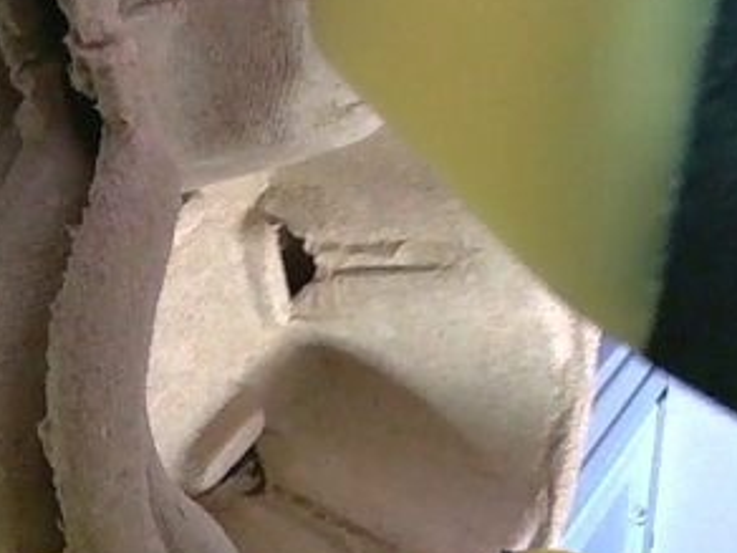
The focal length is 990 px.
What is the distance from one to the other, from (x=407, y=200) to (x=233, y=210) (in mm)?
27

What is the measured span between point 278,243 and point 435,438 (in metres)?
0.04

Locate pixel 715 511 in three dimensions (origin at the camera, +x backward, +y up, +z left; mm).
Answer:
(-597, -136, -201)

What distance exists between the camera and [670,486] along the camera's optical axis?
60.6 cm

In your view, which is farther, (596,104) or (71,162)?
(71,162)

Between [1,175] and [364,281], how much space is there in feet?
0.27

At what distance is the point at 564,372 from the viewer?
0.470 ft

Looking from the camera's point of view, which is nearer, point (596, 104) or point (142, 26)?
point (596, 104)

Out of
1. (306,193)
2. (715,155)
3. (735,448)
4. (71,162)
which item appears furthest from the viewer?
(735,448)

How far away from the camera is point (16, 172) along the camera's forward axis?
0.261ft

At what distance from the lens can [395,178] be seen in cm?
14.2

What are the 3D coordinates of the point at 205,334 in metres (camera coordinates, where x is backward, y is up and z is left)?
(-0.154, -0.009, 0.025)

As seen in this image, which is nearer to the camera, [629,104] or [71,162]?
[629,104]

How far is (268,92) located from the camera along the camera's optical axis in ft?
0.30

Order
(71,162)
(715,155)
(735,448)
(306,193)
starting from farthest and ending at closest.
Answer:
(735,448) > (306,193) > (71,162) > (715,155)

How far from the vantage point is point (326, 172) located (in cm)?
14.6

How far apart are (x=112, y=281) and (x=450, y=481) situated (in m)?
0.09

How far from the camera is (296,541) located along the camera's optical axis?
0.15 m

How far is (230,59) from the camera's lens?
0.291ft

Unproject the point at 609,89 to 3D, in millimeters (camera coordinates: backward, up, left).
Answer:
(-51, 10, -12)

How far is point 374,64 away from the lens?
6.8 cm
